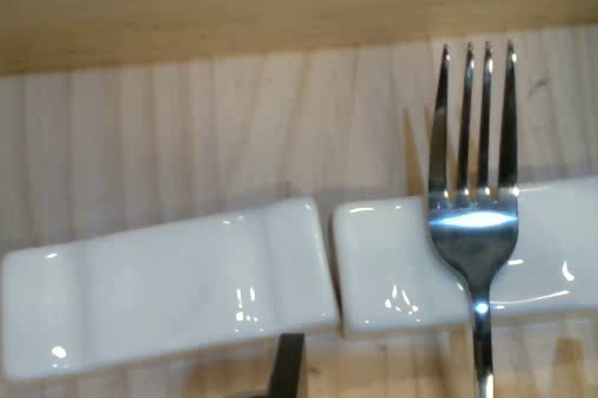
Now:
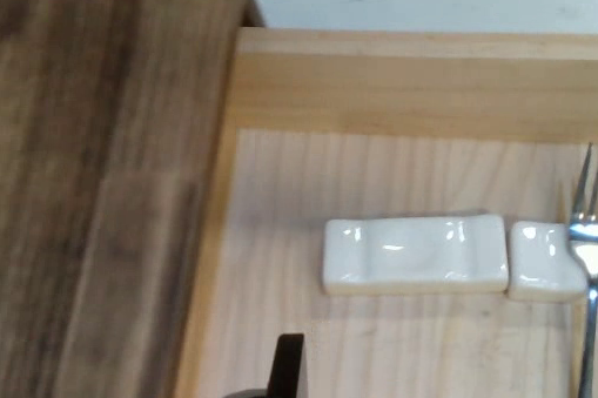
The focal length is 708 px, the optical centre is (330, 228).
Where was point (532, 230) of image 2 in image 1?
[370, 212]
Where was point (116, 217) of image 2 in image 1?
out of view
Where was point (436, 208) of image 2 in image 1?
[205, 196]
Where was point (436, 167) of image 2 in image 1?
[194, 116]
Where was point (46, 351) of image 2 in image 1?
out of view
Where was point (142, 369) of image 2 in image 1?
out of view
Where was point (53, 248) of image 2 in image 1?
out of view
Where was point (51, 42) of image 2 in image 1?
out of view
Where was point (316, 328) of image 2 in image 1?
out of view
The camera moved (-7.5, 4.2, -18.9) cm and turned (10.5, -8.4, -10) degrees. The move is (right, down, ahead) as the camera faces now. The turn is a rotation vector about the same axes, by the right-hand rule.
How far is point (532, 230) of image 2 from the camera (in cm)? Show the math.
Same point in image 1: (370, 212)
Lens distortion: small
With the camera's turn undone = (370, 212) rotated by (-10.5, 8.4, 10) degrees = (468, 360)
Shift in y = 360 - 230 = 130 px
Pixels from centre = 360 - 228 = 132 px
Depth = (focal length * move down - pixels from centre * move ahead) / shift = (708 * 4.2 - 132 * (-18.9)) / 130 = (2973.6 - (-2494.8)) / 130 = 5468.4 / 130 = 42.1 cm
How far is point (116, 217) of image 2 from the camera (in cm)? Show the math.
Same point in image 1: out of view, so can't triangulate
Depth: about 34.6 cm
